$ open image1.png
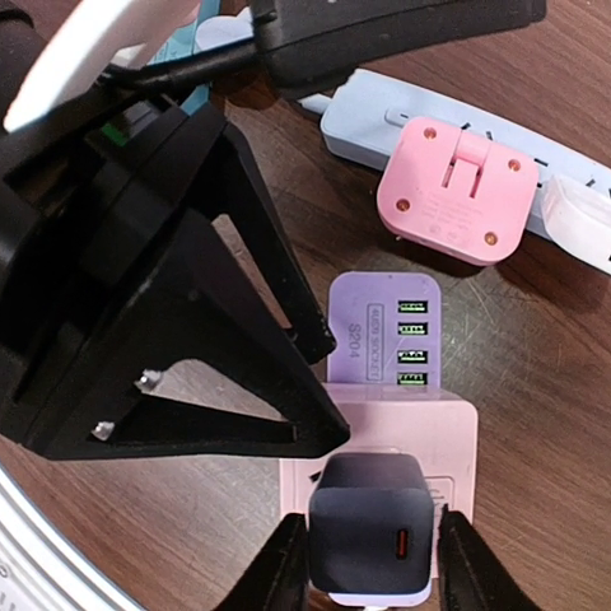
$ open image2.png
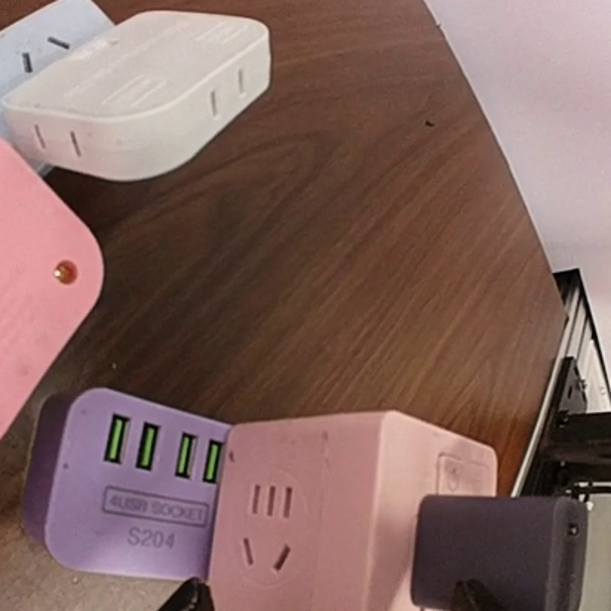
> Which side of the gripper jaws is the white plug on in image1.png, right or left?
right
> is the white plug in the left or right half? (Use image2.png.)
left
